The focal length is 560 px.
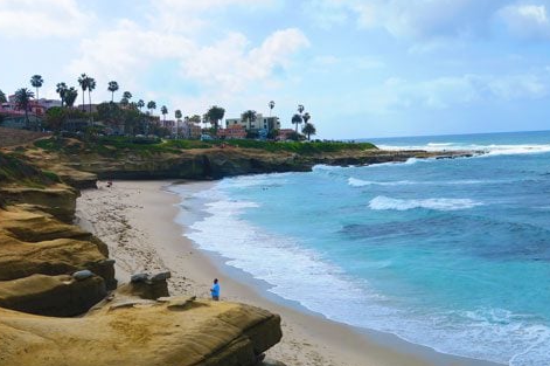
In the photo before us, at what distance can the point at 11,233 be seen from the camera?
16.1 meters

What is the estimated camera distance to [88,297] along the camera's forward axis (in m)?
13.3

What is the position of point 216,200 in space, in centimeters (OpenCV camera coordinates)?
(-506, 152, 4850)

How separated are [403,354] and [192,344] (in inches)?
315

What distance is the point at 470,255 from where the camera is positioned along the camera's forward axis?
2630cm

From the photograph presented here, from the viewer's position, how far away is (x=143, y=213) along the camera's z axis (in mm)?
37980

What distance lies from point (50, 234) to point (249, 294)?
714cm

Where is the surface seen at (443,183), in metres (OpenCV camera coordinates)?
(18.60, -0.01, 64.19)

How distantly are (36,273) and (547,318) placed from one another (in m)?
14.7

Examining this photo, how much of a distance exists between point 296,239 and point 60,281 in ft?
61.3

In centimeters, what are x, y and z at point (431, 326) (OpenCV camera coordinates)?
(461, 425, 1712)

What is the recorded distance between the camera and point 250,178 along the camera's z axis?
76142mm

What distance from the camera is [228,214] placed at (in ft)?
130

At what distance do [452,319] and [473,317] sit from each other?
0.68 m

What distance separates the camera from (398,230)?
107 ft

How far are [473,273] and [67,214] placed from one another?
17.9 meters

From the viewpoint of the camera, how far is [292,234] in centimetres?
3177

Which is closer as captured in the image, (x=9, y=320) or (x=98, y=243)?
(x=9, y=320)

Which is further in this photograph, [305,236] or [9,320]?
[305,236]

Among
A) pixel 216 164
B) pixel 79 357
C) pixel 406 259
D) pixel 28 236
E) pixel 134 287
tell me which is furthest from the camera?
pixel 216 164

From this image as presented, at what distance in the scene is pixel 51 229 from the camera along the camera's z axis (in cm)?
1740

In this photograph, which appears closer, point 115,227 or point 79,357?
point 79,357

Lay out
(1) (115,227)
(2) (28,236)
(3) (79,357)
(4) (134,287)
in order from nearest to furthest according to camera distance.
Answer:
1. (3) (79,357)
2. (4) (134,287)
3. (2) (28,236)
4. (1) (115,227)
